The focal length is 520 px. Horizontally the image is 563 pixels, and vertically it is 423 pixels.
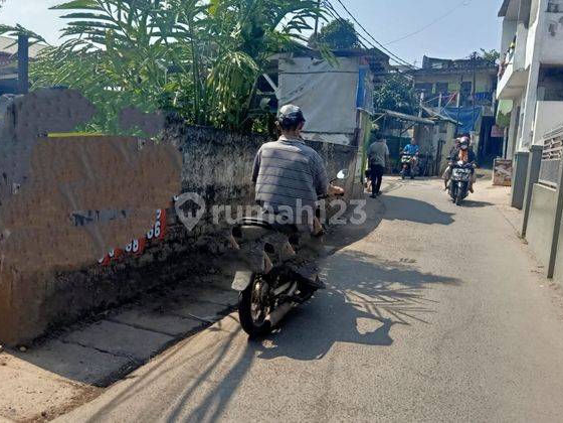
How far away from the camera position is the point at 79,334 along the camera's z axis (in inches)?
151

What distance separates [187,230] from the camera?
5511mm

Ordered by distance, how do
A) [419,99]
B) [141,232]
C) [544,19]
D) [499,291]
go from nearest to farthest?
[141,232]
[499,291]
[544,19]
[419,99]

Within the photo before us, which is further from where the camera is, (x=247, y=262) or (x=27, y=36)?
(x=27, y=36)

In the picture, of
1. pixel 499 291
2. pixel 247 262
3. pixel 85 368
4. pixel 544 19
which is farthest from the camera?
pixel 544 19

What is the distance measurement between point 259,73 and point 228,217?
180 centimetres

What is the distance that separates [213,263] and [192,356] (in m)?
2.24

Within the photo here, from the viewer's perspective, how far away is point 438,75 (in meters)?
36.3

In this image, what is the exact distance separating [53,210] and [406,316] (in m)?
3.13

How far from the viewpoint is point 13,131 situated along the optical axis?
351 centimetres

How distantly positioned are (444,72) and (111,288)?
3540cm

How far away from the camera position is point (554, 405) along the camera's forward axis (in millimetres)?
3213

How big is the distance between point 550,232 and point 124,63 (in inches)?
210

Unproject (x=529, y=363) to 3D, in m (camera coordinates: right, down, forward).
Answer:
(1.82, 1.11, 3.83)

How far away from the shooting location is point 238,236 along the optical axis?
4.14m

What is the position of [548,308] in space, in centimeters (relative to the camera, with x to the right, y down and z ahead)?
(263, 96, 514)

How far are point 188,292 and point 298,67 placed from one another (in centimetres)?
907

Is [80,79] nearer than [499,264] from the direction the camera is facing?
Yes

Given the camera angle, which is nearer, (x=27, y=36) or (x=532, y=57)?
(x=27, y=36)

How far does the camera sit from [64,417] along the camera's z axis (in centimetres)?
283

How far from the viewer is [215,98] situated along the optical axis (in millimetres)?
6117

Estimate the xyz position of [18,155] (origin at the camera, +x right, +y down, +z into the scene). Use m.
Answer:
(-1.84, -0.39, 3.56)

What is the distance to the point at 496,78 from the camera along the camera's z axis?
3410 cm
